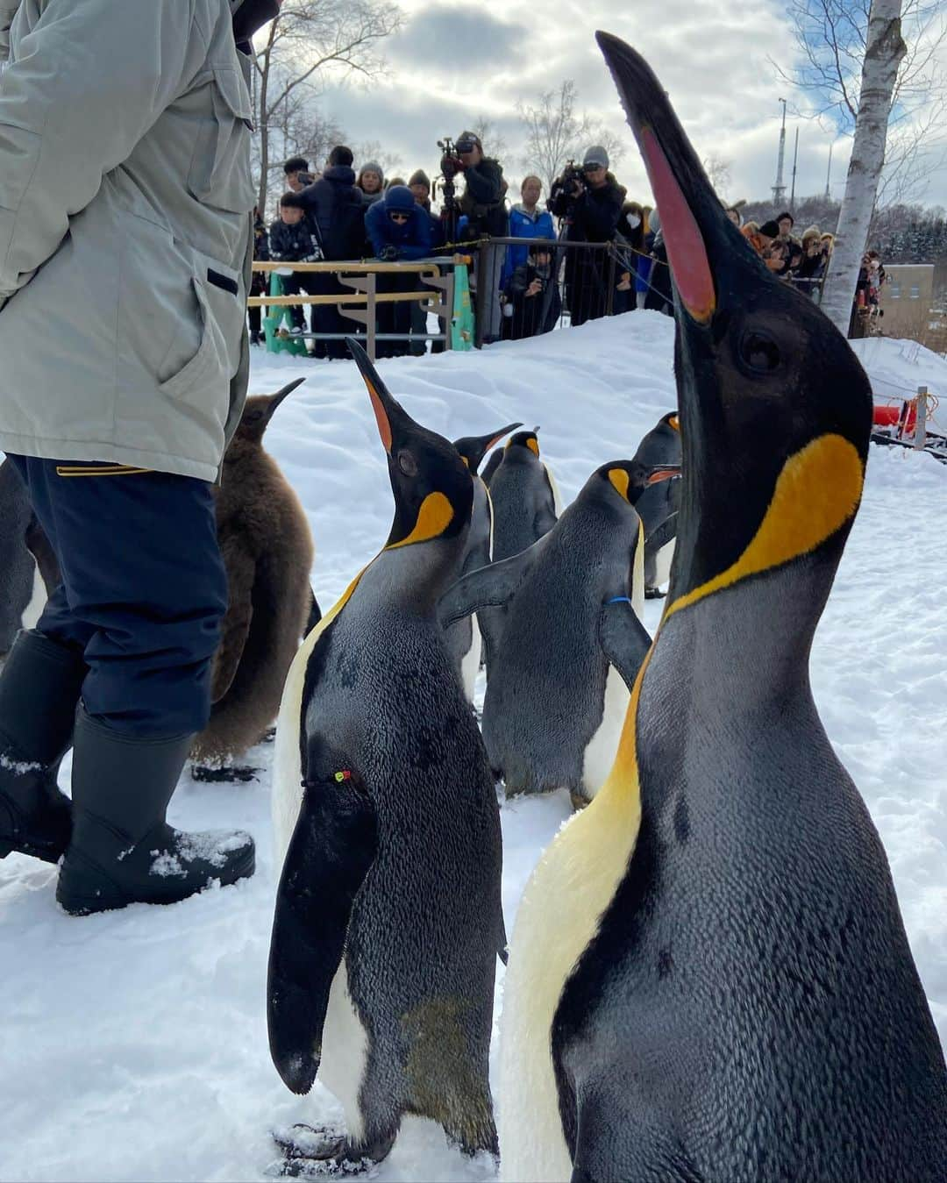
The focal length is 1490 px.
the king penguin at (391, 832) physical width	0.27 m
the king penguin at (391, 832) long side	0.98 m
the king penguin at (391, 832) depth (from camera)	1.81 m
